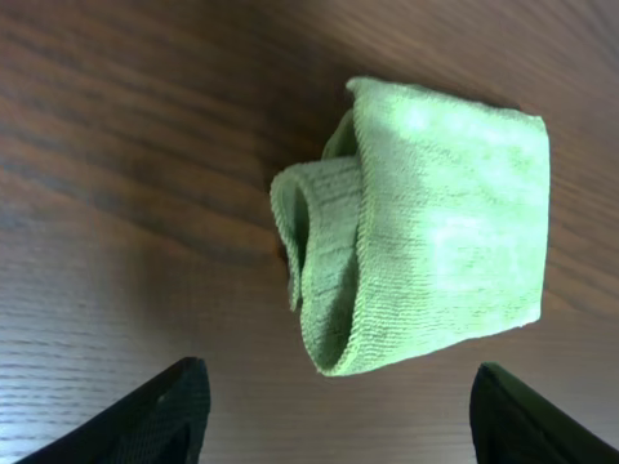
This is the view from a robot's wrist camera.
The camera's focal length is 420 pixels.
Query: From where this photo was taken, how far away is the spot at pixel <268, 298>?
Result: Somewhere near 19.2 centimetres.
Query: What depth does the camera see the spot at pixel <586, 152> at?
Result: 29.1 centimetres from the camera.
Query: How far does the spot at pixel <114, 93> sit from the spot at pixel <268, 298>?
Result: Around 10.5 centimetres.
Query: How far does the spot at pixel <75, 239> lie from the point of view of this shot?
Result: 16.1 centimetres, roughly.
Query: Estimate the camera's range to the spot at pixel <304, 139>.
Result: Depth: 19.9 centimetres.
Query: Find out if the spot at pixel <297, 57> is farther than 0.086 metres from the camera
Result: Yep
